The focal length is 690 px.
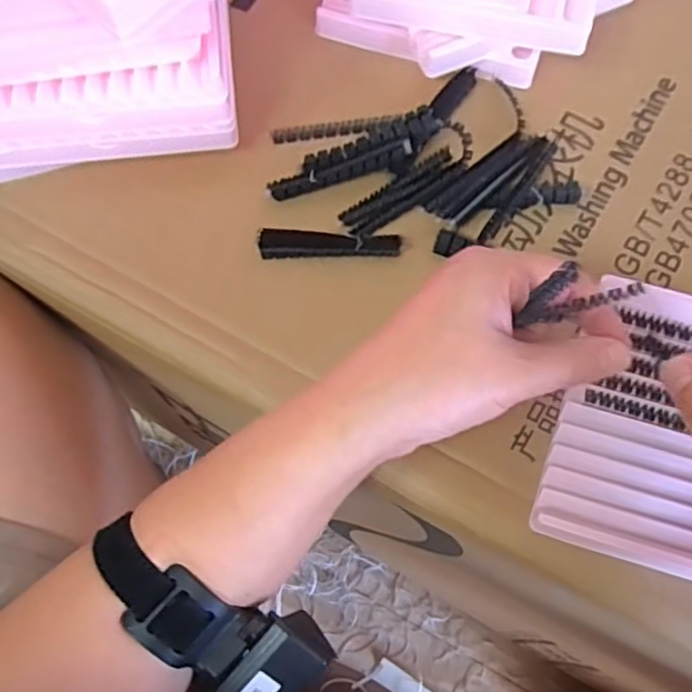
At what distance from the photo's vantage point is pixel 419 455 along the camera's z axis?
0.356 m

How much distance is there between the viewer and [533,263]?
0.310m

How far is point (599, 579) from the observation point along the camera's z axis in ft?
1.116

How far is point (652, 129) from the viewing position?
1.414 feet

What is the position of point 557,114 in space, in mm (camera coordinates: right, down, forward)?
(125, -129, 436)

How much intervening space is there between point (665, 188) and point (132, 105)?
0.972ft

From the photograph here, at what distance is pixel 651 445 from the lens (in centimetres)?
35.3

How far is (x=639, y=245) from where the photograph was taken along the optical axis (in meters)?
0.402

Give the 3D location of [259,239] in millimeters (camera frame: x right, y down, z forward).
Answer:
(-48, -53, 399)

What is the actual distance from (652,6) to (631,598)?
0.356 m

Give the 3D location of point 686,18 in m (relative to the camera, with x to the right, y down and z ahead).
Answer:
(0.206, -0.189, 0.457)

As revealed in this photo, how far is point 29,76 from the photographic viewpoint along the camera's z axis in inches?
14.84

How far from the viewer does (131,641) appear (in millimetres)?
277

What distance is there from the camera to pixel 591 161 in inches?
16.70

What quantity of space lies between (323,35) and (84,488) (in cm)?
31.1

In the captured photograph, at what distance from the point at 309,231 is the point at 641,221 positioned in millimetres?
188
